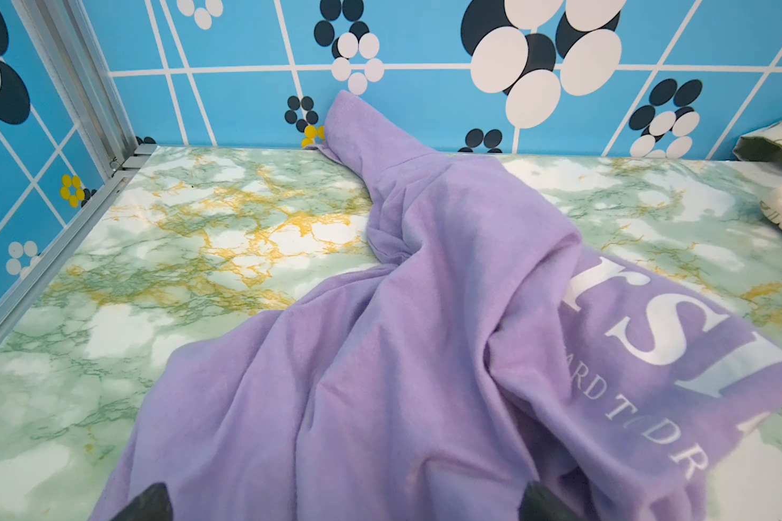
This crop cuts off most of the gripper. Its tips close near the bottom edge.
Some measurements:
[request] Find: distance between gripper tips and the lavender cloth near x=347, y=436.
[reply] around 69 mm
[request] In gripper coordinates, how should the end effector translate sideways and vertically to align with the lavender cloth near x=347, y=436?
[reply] right: 4 mm; down: 38 mm
